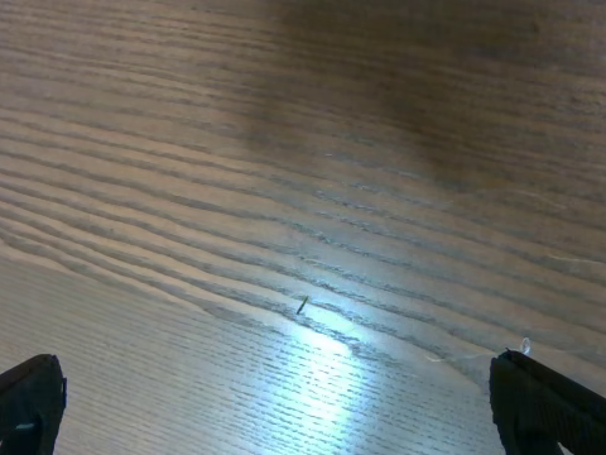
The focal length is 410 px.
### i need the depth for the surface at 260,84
About 19.0 centimeters

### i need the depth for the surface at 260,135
About 19.4 centimeters

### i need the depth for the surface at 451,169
About 18.0 centimeters

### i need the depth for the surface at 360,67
About 18.1 centimeters

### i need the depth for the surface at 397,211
About 18.7 centimeters

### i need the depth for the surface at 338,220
About 19.2 centimeters

